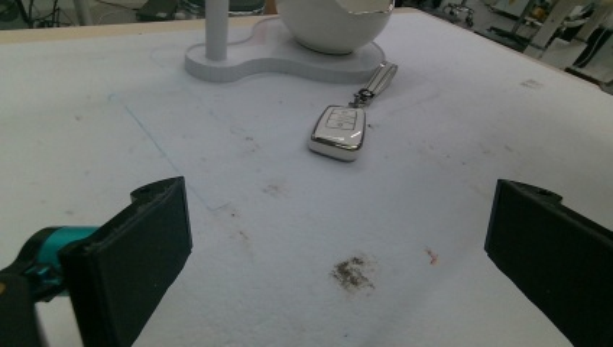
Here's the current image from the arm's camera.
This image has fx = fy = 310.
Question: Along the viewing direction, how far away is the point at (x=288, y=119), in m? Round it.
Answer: Roughly 0.27 meters

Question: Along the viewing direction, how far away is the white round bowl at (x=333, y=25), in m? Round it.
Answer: Roughly 0.32 meters

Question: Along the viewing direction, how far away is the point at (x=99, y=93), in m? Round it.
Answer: Roughly 0.25 meters

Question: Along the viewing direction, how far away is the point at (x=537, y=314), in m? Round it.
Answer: Roughly 0.17 meters

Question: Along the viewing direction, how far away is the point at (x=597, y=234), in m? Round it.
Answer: Roughly 0.07 meters

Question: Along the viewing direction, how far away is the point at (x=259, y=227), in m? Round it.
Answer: Roughly 0.18 meters

